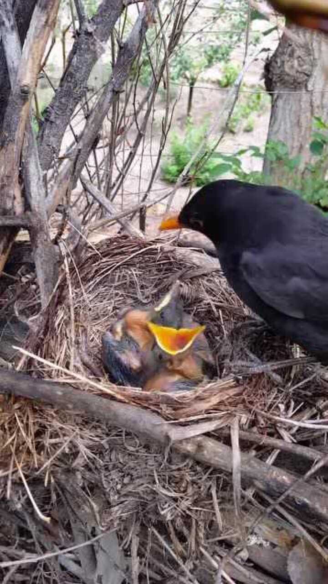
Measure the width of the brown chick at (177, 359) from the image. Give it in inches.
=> 1.5 in.
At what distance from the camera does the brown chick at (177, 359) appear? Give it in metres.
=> 0.411 m.
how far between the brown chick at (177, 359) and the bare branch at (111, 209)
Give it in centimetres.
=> 8.1 cm.
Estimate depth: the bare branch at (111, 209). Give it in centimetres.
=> 44.4 cm.
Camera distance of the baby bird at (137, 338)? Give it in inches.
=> 16.6 in.
